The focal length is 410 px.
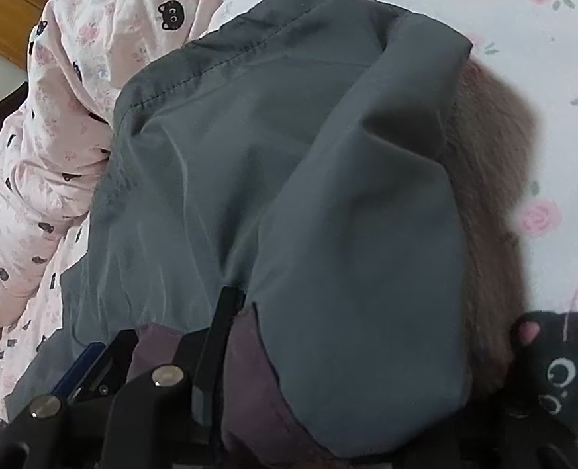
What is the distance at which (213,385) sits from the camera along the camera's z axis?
8.0 cm

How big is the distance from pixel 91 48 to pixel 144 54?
0.261 ft

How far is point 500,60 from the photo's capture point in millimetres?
109

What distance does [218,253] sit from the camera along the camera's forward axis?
0.14 m

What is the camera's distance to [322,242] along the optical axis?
8.1cm

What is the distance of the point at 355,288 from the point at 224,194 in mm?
73

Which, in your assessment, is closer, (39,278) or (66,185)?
(66,185)

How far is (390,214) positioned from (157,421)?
0.06 meters

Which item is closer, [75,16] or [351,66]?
[351,66]

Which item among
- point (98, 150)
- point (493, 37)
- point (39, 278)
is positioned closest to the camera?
point (493, 37)

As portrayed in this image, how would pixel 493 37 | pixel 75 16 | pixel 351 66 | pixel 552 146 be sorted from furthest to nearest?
1. pixel 75 16
2. pixel 351 66
3. pixel 493 37
4. pixel 552 146

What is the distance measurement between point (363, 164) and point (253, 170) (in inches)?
2.15

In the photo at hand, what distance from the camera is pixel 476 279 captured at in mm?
92

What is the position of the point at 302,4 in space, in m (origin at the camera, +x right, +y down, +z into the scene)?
(0.006, -0.099, 0.157)

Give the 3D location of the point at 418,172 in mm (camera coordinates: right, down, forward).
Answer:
(29, -13, 86)

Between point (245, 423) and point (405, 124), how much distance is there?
0.07 meters

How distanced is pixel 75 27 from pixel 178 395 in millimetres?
498

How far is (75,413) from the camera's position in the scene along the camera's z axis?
73mm

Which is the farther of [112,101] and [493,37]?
[112,101]

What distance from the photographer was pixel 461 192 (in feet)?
0.35

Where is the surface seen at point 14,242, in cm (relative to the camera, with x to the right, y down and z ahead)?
(-56.7, 3.0, 70.8)

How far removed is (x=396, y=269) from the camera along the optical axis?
3.07 inches

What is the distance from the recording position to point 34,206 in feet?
2.12
